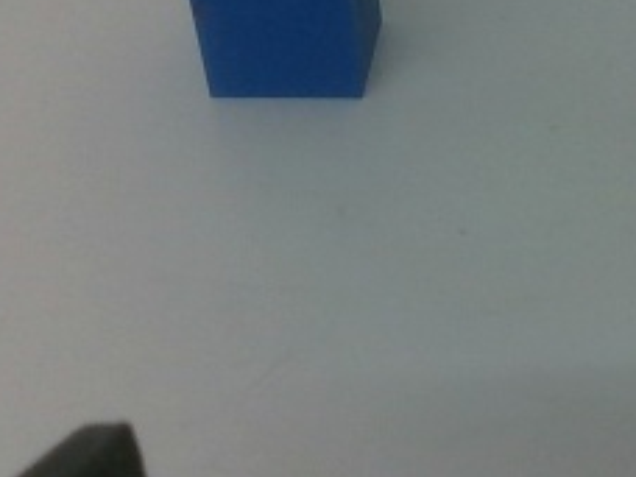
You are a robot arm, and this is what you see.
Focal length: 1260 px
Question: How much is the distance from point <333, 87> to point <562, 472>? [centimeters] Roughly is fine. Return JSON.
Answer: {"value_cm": 17}

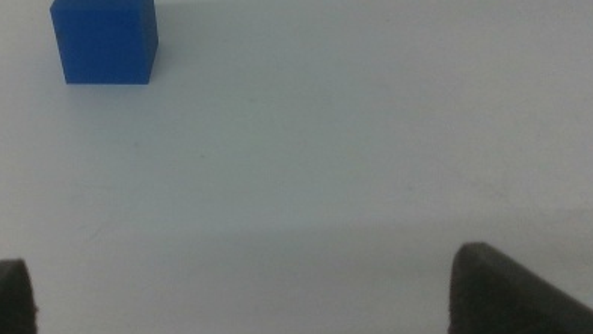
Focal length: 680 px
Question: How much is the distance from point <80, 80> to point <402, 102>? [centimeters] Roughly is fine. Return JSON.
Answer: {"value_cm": 18}

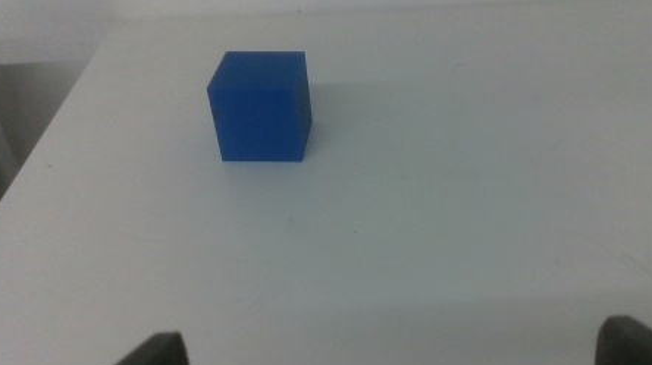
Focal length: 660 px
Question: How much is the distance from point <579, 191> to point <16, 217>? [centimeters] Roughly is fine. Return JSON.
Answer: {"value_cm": 31}

